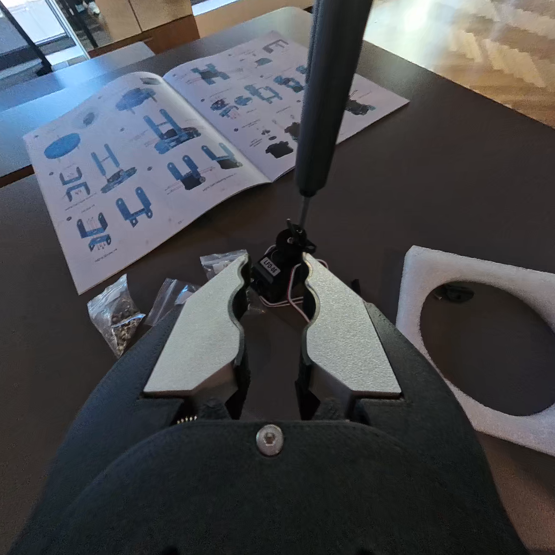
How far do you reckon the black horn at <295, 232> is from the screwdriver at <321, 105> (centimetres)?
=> 7.0 centimetres
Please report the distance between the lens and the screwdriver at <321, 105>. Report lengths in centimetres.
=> 9.6 centimetres
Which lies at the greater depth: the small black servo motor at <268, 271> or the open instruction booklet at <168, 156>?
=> The open instruction booklet
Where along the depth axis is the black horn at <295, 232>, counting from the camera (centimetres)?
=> 15.2 centimetres
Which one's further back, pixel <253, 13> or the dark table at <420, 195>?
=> Pixel <253, 13>
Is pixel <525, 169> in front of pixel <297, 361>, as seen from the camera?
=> No
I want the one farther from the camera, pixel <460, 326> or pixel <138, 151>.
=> Pixel <138, 151>
